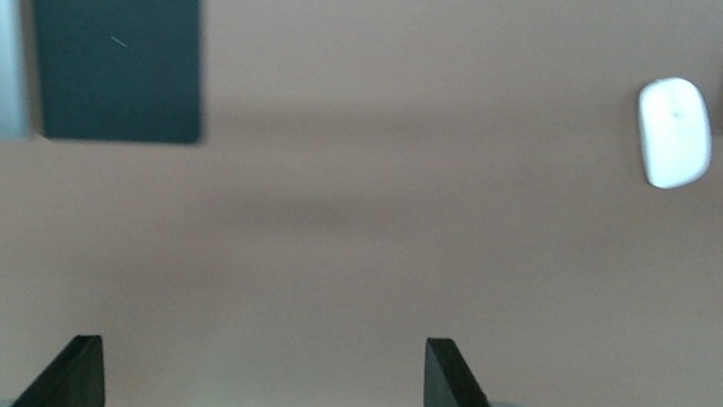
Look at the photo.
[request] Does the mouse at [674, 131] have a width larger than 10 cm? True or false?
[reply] false
